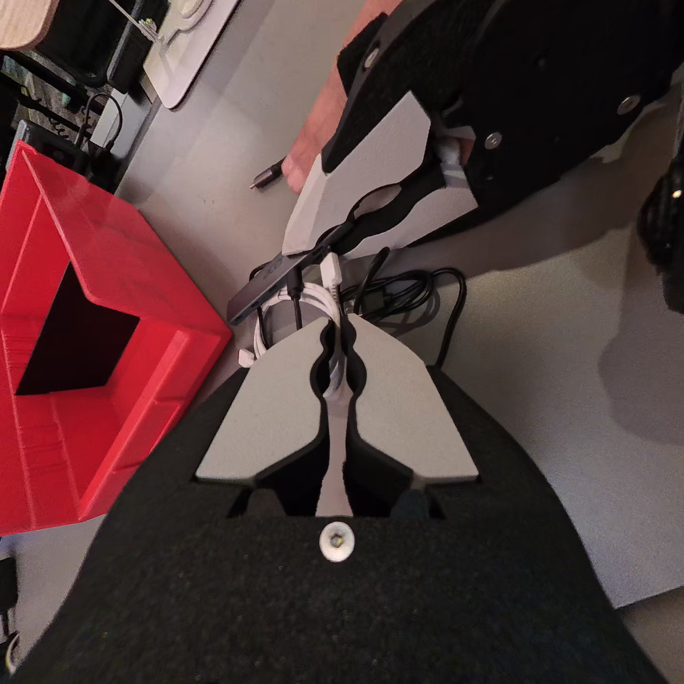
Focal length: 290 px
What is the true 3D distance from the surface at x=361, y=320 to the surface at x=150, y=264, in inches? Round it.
8

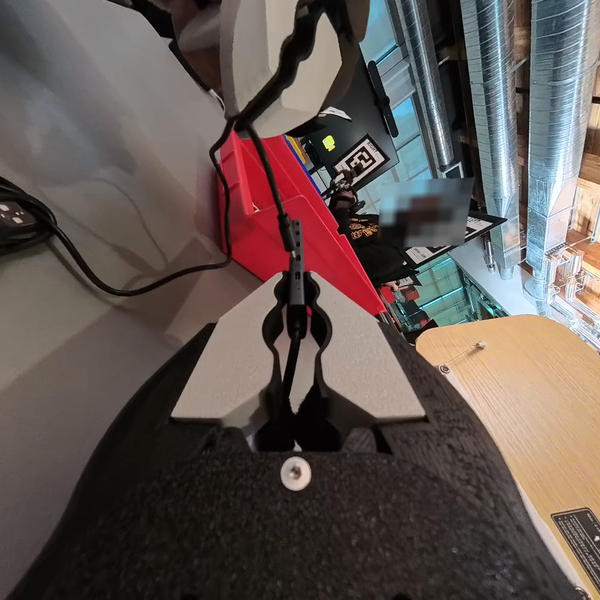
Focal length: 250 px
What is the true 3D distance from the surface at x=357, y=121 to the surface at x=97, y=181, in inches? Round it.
161

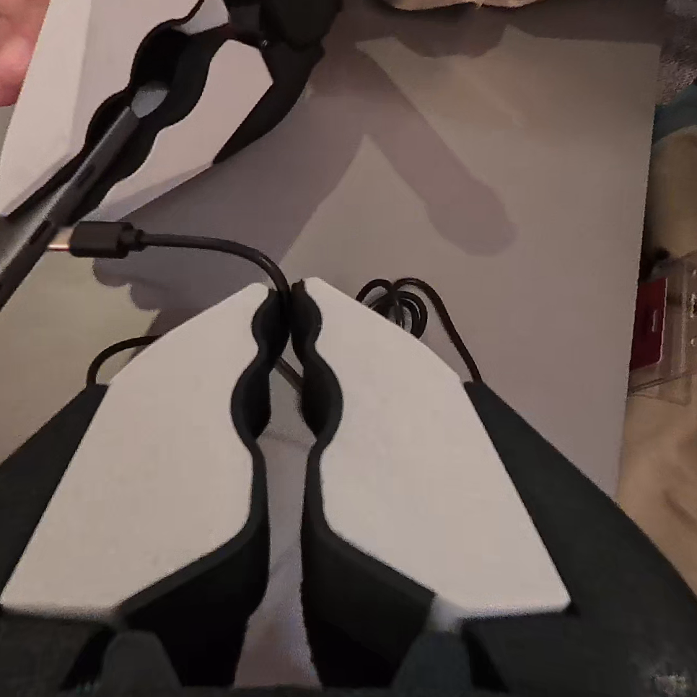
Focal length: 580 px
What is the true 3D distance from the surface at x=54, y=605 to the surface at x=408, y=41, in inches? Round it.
12

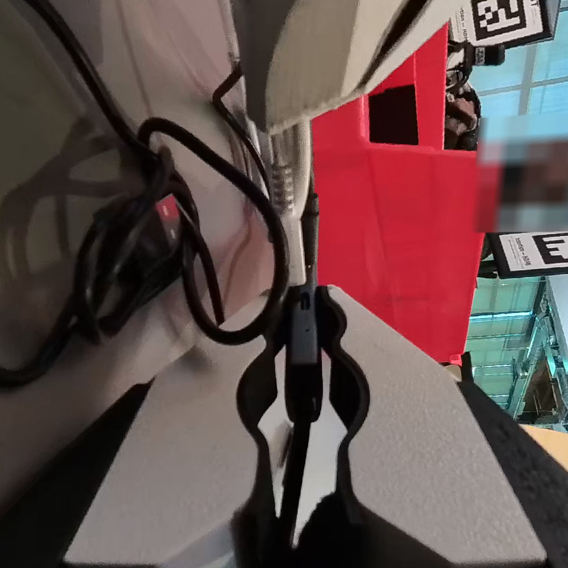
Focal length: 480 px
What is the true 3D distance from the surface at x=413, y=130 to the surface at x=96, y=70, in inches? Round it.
13

